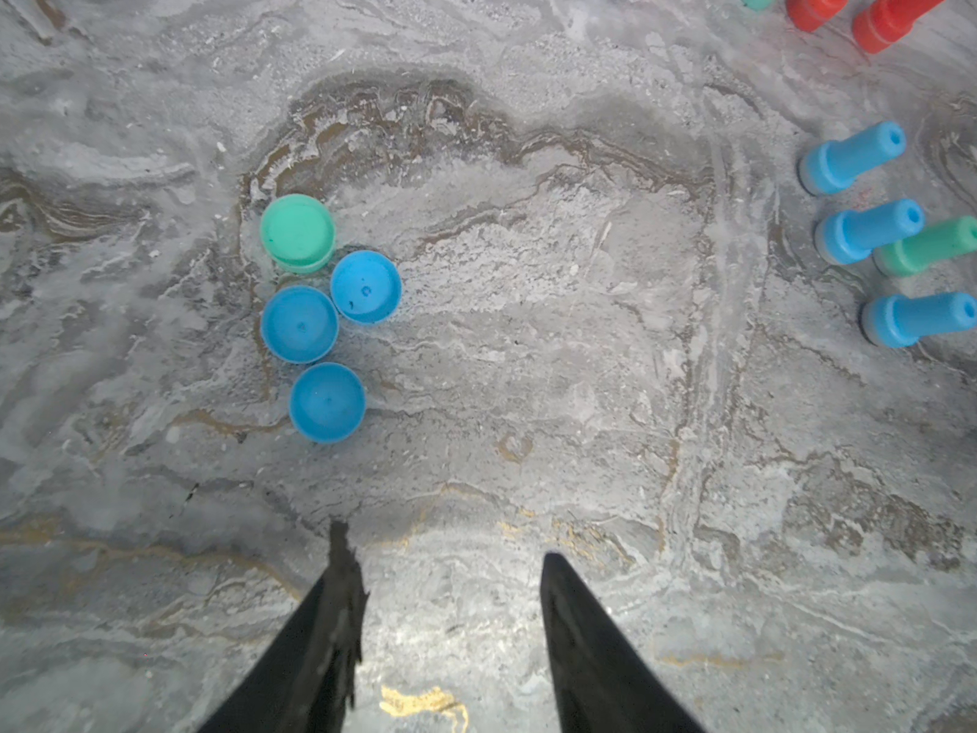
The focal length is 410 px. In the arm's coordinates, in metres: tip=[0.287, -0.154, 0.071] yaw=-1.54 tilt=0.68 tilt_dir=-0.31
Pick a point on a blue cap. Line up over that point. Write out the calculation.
Blue cap: pixel (298, 319)
Going straight down, the gripper lands at: (409, 517)
Offset right in the picture ≈ -0.042 m
Offset up in the picture ≈ 0.067 m
Picture right, in the arm's axes = (cos(yaw), sin(yaw)) = (cos(-1.54), sin(-1.54)) = (0.031, -1.000)
Picture up, in the arm's axes = (-sin(yaw), cos(yaw)) = (1.000, 0.031)
Move = offset right * picture right + offset up * picture up = -0.042 * (0.031, -1.000) + 0.067 * (1.000, 0.031) = (0.066, 0.044) m
New position = tip + move = (0.287, -0.154) + (0.066, 0.044) = (0.353, -0.110) m
Distance to move = sqrt(0.066^2 + 0.044^2) = 0.079 m
Lined up to begin with (within 0.02 m)? 0.079 >= 0.02, so no
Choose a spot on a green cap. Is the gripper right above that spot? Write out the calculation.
Green cap: pixel (295, 222)
Going straight down, the gripper lands at: (409, 517)
Offset right in the picture ≈ -0.045 m
Offset up in the picture ≈ 0.101 m
Picture right, in the arm's axes = (cos(yaw), sin(yaw)) = (cos(-1.54), sin(-1.54)) = (0.031, -1.000)
Picture up, in the arm's axes = (-sin(yaw), cos(yaw)) = (1.000, 0.031)
Move = offset right * picture right + offset up * picture up = -0.045 * (0.031, -1.000) + 0.101 * (1.000, 0.031) = (0.100, 0.048) m
New position = tip + move = (0.287, -0.154) + (0.100, 0.048) = (0.387, -0.106) m
Distance to move = sqrt(0.100^2 + 0.048^2) = 0.111 m
Lined up (within 0.02 m)? 0.111 >= 0.02, so no
